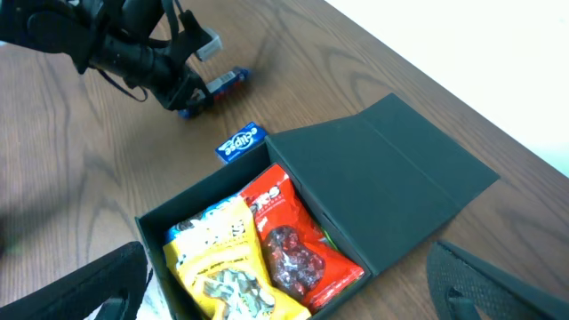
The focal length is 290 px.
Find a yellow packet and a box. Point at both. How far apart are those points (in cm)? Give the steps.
Yellow packet: at (214, 256), depth ≈ 30.7 cm
Box: at (386, 177), depth ≈ 37.9 cm
Offset in the image plane ≈ 22.3 cm
Depth offset = 37.9 − 30.7 = 7.2 cm
Straight-line distance = √(offset in the image plane² + depth offset²) = √(22.3² + 7.2²) = 23.4 cm
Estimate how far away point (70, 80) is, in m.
0.60
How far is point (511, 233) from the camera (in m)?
0.35
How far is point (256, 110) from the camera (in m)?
0.50
